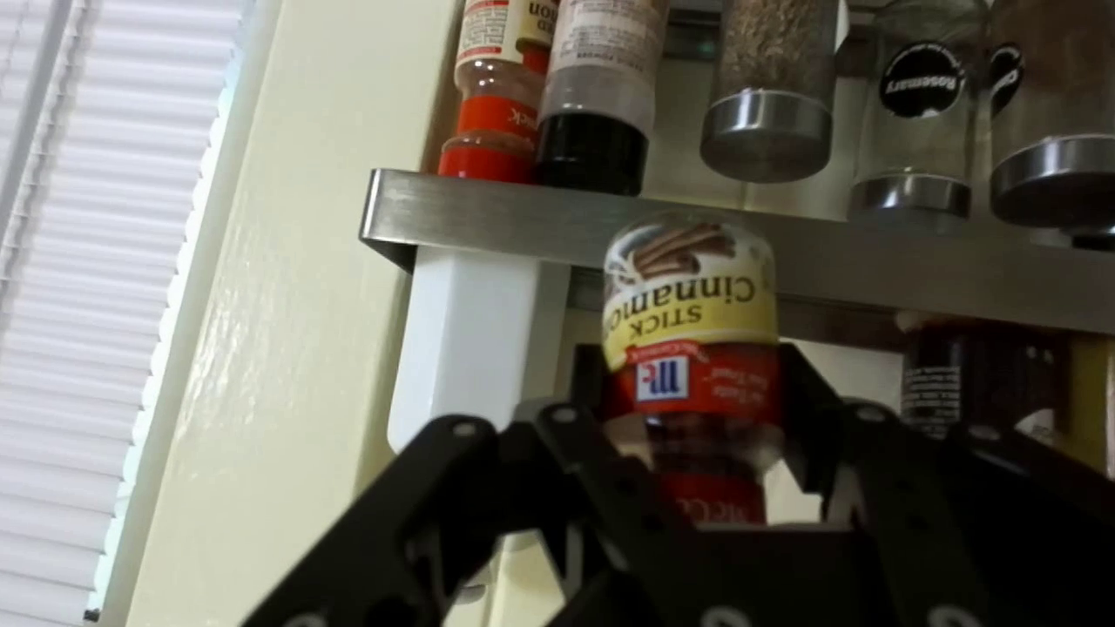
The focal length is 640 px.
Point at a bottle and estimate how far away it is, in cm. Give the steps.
Pixel: (598, 98)
Edges: (545, 85), (653, 98)
Size in pixels = √((653 − 545)² + (98 − 85)²) = 109 px
Actual size ≈ 4.0 cm
Depth = focal length × actual size ÷ size in pixels = 640 × 4.0 ÷ 109 = 23.5 cm
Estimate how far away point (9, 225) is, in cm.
40.1
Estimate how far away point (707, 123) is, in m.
0.222
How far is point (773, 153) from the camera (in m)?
0.221
